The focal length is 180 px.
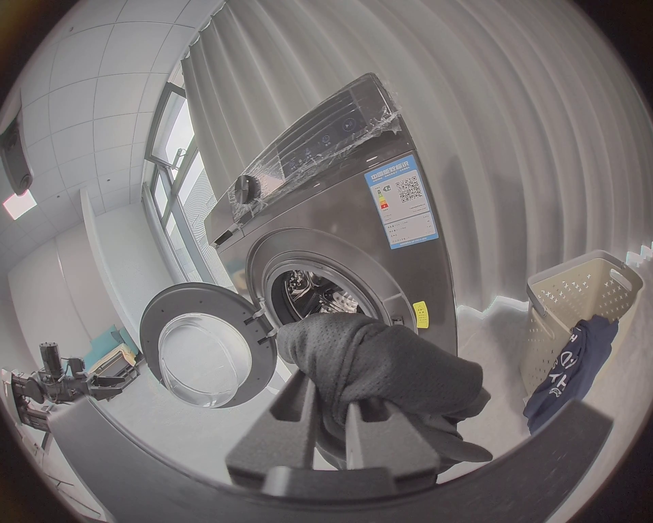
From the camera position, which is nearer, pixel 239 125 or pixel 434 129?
pixel 434 129

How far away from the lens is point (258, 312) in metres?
0.489

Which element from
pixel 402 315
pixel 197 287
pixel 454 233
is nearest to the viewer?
pixel 402 315

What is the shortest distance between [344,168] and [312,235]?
12.6 cm

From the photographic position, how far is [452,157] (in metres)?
0.510

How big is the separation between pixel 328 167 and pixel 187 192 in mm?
2683

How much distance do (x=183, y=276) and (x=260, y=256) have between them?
3.634 meters

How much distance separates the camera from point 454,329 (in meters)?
0.237

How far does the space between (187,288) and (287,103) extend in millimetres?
901

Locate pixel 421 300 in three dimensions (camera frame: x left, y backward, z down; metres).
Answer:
(-0.142, -0.247, 0.060)

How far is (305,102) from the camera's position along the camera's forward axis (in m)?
0.645

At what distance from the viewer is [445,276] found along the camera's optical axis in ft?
0.708

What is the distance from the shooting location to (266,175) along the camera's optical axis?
0.283 metres

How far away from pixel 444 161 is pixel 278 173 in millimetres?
650

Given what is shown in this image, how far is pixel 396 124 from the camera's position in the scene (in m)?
0.163

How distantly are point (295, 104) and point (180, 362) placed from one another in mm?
1123

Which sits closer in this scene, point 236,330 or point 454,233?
point 236,330

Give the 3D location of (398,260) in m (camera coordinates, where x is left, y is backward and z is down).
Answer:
(-0.100, -0.242, -0.001)

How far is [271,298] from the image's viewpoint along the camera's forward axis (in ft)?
1.495

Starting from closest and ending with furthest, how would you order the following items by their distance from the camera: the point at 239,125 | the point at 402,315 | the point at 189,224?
the point at 402,315 < the point at 239,125 < the point at 189,224

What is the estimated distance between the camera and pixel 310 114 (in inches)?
8.22

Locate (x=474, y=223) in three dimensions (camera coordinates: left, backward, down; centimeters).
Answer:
(-56.8, -55.4, -14.3)
